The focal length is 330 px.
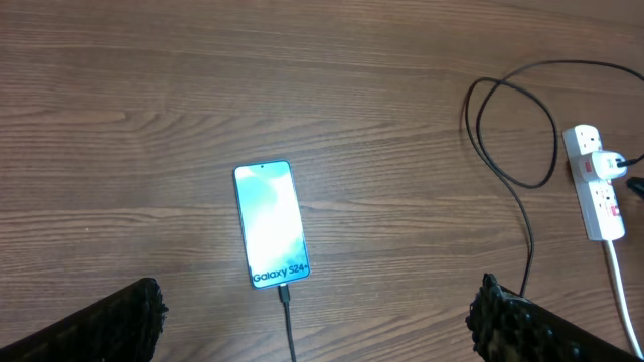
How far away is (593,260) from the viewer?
0.564m

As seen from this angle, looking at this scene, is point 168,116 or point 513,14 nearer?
point 168,116

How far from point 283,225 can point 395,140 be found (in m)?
0.220

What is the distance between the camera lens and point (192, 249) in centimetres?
39.9

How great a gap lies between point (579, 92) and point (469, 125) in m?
0.289

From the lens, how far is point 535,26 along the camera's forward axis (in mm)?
648

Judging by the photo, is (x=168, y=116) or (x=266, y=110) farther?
(x=266, y=110)

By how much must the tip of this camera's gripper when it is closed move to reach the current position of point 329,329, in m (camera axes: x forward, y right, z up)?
(0.328, 0.010, -0.158)

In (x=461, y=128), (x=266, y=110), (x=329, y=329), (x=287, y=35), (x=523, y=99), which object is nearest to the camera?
(x=329, y=329)

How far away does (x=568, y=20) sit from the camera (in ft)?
2.225

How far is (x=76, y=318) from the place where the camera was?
6.8cm

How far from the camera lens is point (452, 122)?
0.544 meters

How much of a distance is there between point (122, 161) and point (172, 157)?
5.7cm

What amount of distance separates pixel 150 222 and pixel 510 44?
0.684 m

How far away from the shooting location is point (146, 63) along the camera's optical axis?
0.429m

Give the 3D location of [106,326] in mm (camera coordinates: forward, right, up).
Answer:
(72, -48, -32)

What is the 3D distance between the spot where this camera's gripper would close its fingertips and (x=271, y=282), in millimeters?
331

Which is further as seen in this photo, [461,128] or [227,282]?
[461,128]

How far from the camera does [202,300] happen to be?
0.390 m

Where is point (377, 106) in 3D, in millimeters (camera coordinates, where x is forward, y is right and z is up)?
(511, 86, 118)

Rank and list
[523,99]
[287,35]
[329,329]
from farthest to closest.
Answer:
[523,99] → [287,35] → [329,329]

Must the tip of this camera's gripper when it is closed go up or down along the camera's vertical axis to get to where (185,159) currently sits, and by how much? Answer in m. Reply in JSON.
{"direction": "up", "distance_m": 0.062}

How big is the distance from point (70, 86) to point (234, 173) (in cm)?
22.5

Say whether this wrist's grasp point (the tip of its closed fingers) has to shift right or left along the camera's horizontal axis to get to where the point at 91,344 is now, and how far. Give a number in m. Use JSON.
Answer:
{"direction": "left", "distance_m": 0.048}

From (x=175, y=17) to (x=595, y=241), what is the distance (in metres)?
0.775

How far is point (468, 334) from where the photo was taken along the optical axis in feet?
1.553

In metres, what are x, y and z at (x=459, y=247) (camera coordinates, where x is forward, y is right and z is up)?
(0.499, 0.209, -0.102)
